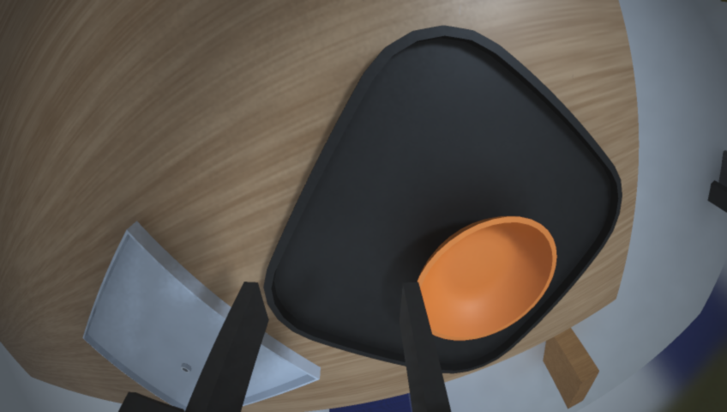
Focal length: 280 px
**Work out how far the spot at (218, 197) is from the camera's viewpoint. (in inches) Round it. Reply in plain English.**
Depth: 6 inches.

**Along the viewing direction, how far away is the bowl at (487, 276) in inches? Round it. Reply in plain English.**
Roughly 6 inches from the viewpoint.

**Say how far the tray at (174, 327) is from the nut at (186, 367). (in inches) Round it. Reply in plain English.**
Around 2 inches.

**Quick one: depth of the tray at (174, 327) in inches? Round it. Reply in plain English.**
7 inches.

**Tell me the distance from the camera to the nut at (186, 367). (in inches) Round it. Reply in plain English.**
Depth: 8 inches.

**Out of the spot at (118, 118) and the spot at (189, 360), which is closer in? Reply in plain English.**
The spot at (118, 118) is closer to the camera.

**the depth at the spot at (212, 142) in inches? Round it. Reply in plain English.**
Somewhere near 5 inches.

**Quick one: depth of the spot at (225, 260) in inches? Round it. Reply in plain English.**
Looks like 6 inches.

